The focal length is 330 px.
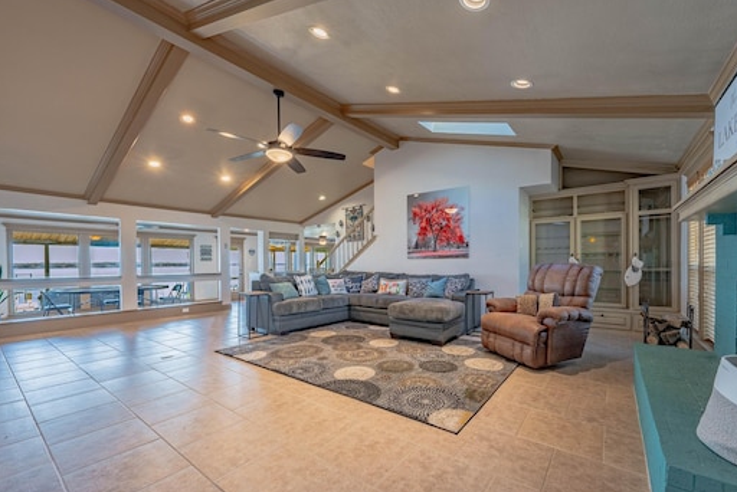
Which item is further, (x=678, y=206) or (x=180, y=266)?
(x=180, y=266)

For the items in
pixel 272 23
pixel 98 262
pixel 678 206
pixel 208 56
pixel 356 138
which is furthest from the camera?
pixel 98 262

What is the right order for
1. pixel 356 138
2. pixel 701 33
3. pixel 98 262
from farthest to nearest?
pixel 98 262, pixel 356 138, pixel 701 33

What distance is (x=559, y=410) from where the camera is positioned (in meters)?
2.27

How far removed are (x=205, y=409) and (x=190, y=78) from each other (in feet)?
12.5

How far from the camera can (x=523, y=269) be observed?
5.43 meters

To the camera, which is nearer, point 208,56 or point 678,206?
point 678,206

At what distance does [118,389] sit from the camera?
2.95 m

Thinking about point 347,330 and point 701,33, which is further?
point 347,330

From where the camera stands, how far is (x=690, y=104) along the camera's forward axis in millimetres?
2751

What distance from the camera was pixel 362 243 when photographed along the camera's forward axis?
7.50 metres

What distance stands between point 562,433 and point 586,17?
261cm

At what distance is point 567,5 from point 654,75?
1.18 m

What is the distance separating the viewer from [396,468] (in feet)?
5.59

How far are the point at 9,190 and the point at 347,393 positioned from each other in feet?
20.8

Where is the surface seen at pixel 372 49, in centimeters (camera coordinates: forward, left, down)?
(305, -5, -172)

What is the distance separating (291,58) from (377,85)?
0.96 meters

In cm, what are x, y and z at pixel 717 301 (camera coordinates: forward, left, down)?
(253, -288, 47)

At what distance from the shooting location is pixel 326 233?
10.5m

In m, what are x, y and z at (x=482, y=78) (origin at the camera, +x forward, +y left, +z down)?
(3.16, -1.09, -1.56)

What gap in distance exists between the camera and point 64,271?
8.67m

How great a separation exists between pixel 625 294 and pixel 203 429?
5.94 meters

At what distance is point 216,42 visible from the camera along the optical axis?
350 centimetres
